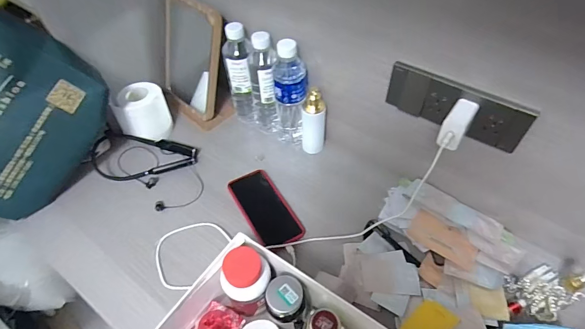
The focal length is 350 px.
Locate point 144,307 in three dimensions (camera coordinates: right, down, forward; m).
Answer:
(-0.227, 0.221, 0.541)

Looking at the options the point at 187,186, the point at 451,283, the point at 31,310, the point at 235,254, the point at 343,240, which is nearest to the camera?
the point at 235,254

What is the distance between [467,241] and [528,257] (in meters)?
0.12

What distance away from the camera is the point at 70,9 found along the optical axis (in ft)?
1.92

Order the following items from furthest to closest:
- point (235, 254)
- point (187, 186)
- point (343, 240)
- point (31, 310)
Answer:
point (31, 310) > point (187, 186) > point (343, 240) > point (235, 254)

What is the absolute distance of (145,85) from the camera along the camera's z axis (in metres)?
0.71

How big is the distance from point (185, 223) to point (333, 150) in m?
0.32

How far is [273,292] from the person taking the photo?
1.469 ft

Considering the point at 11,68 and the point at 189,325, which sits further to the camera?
the point at 11,68

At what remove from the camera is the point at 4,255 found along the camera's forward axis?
900 mm

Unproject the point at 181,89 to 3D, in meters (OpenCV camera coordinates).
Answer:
(-0.284, -0.191, 0.899)

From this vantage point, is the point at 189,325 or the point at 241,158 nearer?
the point at 189,325

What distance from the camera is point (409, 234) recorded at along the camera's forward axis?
1.913 feet

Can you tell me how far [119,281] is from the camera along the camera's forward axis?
1.859ft

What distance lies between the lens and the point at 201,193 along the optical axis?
26.51 inches

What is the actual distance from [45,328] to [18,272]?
45.9cm

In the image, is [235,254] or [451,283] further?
[451,283]

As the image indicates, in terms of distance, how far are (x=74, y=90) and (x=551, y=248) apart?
0.83m

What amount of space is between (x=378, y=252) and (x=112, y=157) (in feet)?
1.83

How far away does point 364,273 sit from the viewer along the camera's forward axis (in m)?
0.54

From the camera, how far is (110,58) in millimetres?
667

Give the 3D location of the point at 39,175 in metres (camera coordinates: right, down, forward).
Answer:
(-0.448, 0.020, 0.624)

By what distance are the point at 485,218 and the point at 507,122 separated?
0.20m
